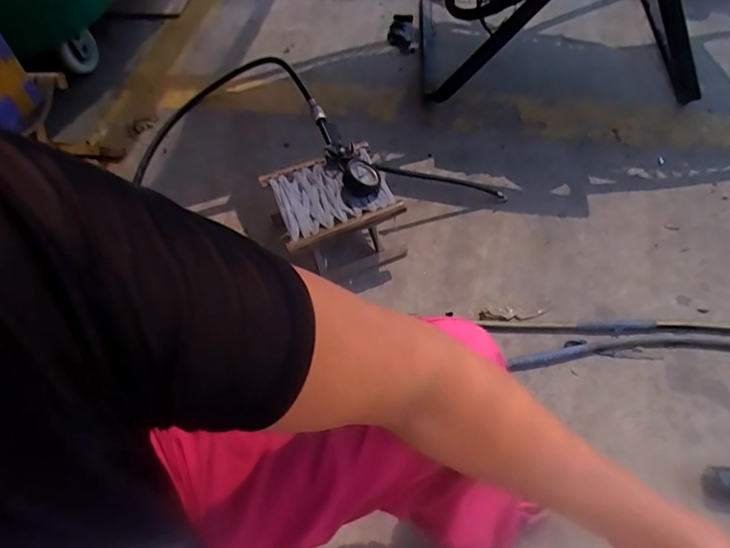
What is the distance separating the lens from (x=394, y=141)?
3.866 feet

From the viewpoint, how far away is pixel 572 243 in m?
1.00

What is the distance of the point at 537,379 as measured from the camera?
849 millimetres

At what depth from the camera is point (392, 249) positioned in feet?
3.27

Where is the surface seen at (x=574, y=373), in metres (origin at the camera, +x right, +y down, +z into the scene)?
(0.388, 0.184, 0.858)

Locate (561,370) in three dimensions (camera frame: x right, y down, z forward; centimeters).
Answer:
(36.4, 17.9, 86.0)

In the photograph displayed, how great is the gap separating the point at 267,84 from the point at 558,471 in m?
1.30

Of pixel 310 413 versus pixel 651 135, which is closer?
pixel 310 413

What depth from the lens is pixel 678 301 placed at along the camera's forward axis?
0.91 meters

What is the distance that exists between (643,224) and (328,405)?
39.62 inches

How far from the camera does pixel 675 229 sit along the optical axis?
3.295 feet

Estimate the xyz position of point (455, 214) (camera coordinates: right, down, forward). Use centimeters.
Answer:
(20.6, -13.4, 105.1)

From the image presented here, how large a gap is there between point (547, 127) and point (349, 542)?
3.401 ft

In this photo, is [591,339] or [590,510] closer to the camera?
[590,510]

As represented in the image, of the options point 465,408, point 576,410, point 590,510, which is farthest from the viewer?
point 576,410

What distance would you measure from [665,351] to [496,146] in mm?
587

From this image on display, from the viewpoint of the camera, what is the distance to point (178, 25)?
156.6 cm

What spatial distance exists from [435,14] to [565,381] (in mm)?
1155

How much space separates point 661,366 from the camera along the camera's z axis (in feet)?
2.82

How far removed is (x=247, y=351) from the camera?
0.625ft

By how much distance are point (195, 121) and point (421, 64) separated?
643 millimetres

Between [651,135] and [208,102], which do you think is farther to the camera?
[208,102]

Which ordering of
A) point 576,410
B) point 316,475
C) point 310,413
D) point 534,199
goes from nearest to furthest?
point 310,413 < point 316,475 < point 576,410 < point 534,199
